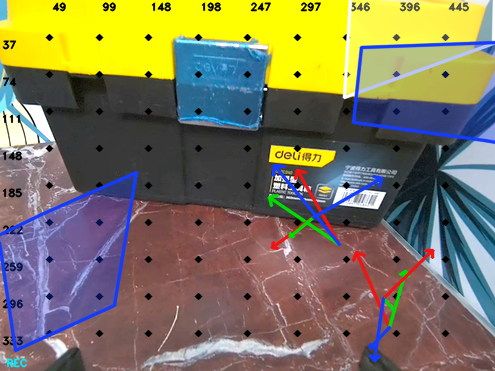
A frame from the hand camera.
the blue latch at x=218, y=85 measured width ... 6.5 centimetres
